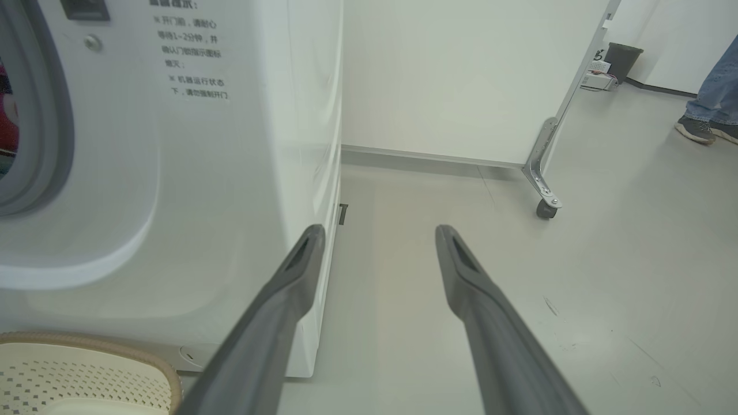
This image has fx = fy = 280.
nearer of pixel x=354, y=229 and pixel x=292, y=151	Pixel x=292, y=151.
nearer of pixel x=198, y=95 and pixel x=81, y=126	Pixel x=198, y=95.
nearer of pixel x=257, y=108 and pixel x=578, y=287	Pixel x=257, y=108.
